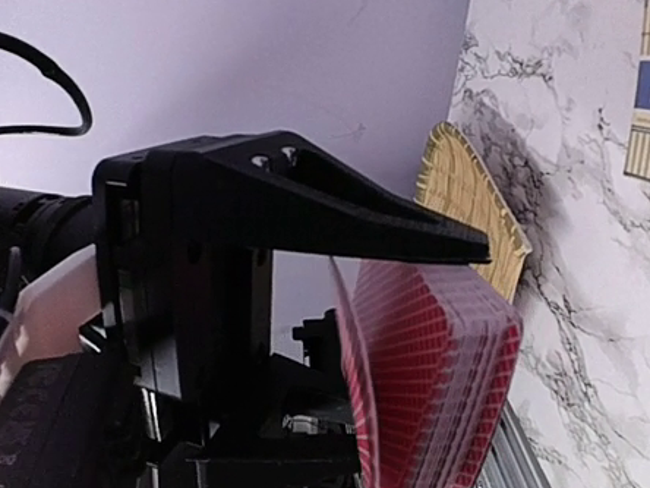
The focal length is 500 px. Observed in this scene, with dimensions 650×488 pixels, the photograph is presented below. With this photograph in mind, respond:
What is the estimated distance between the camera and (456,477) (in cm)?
10.4

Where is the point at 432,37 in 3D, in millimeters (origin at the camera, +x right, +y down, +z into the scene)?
(114, -225, 509)

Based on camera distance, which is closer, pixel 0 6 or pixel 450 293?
pixel 450 293

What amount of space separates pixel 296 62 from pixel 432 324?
0.468m

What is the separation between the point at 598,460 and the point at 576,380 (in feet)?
0.174

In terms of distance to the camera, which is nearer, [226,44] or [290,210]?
[290,210]

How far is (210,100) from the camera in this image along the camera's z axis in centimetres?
52.9

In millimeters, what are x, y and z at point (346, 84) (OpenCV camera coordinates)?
(21, -174, 533)

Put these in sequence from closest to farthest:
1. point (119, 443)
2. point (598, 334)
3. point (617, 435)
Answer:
point (119, 443) → point (617, 435) → point (598, 334)

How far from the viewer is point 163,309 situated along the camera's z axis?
0.126 meters

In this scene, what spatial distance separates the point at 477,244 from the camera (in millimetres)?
124

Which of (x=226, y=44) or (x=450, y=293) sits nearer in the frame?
(x=450, y=293)

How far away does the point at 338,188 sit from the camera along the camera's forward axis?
0.152 m

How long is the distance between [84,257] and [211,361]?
0.166 ft

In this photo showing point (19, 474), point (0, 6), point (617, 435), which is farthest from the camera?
point (0, 6)

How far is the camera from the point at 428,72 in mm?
531

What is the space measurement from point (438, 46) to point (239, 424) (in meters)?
0.477

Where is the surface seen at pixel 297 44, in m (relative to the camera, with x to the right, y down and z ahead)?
(-0.031, -0.210, 0.505)

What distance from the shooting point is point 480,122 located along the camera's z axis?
43.0cm

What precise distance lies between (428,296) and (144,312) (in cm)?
7.4

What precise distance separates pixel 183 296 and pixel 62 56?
1.583ft

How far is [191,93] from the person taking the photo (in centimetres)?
52.2

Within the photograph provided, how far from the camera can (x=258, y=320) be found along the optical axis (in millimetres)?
179
